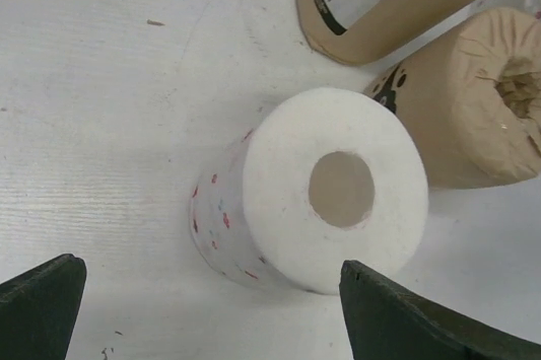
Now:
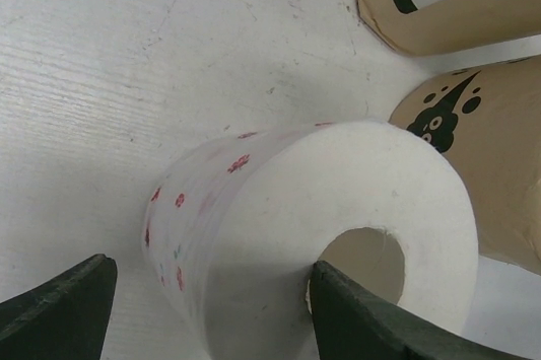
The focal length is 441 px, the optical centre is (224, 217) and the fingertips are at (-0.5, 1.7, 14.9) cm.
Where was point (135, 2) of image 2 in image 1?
[154, 69]
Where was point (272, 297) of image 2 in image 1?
[287, 202]
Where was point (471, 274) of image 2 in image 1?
[420, 173]
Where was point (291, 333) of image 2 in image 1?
[306, 224]
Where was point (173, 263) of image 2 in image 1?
[219, 216]
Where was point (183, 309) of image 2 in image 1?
[233, 241]
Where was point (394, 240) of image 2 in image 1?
[358, 158]
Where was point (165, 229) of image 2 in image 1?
[208, 203]
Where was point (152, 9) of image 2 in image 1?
[166, 71]
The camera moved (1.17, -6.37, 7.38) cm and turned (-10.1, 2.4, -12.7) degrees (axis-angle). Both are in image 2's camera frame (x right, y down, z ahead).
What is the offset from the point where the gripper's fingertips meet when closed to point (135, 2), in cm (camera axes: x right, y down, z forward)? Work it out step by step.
Same point in image 1: (154, 69)
Lens distortion: small
Corrected for the turn = (154, 69) rotated by (10.1, -2.4, 12.7) degrees = (175, -40)
Disparity in y = -40 − 2 = -42 px
Pixels from centre = -40 − 217 = -257 px
Depth = (focal length × move down − pixels from centre × move ahead) / disparity = (441 × (-6.37) − (-257) × 7.38) / (-42) = (-2809.17 − (-1896.66)) / (-42) = -912.51 / (-42) = 21.7 cm
Right of the camera = (x − centre x) × depth / focal length = (135 − 224) × 21.7 / 441 = -4.4 cm
Down from the camera = (y − centre y) × depth / focal length = (2 − 217) × 21.7 / 441 = -10.6 cm
From the fingertips = (right, down, depth) − fingertips = (-4.4, -10.6, 21.7) − (-0.5, 1.7, 14.9) = (-3.9, -12.3, 6.8) cm
Between the fingers? no
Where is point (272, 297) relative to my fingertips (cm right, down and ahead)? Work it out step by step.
Same point in image 1: (287, 202)
Lens distortion: small
Corrected for the turn = (287, 202) rotated by (10.1, -2.4, 12.7) degrees = (280, 136)
Disparity in y = 136 − 297 = -161 px
Pixels from centre = 136 − 217 = -81 px
Depth = (focal length × move down − pixels from centre × move ahead) / disparity = (441 × (-6.37) − (-81) × 7.38) / (-161) = (-2809.17 − (-597.78)) / (-161) = -2211.39 / (-161) = 13.7 cm
Right of the camera = (x − centre x) × depth / focal length = (272 − 224) × 13.7 / 441 = 1.5 cm
Down from the camera = (y − centre y) × depth / focal length = (297 − 217) × 13.7 / 441 = 2.5 cm
From the fingertips = (right, down, depth) − fingertips = (1.5, 2.5, 13.7) − (-0.5, 1.7, 14.9) = (2.0, 0.8, -1.2) cm
Between the fingers? maybe
